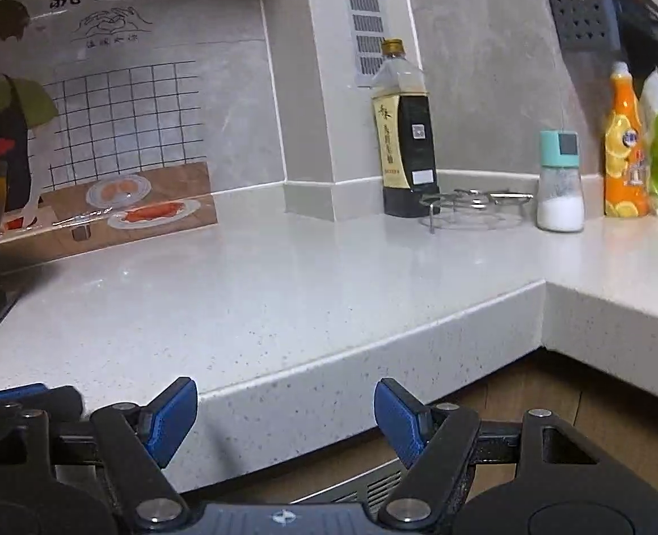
the soy sauce bottle at x=406, y=139 depth value - 57.6 centimetres
the surface at x=486, y=177 depth estimate - 59.9 centimetres
camera depth of the surface at x=480, y=101 - 58.3 centimetres
the surface at x=370, y=305 observed depth - 29.3 centimetres
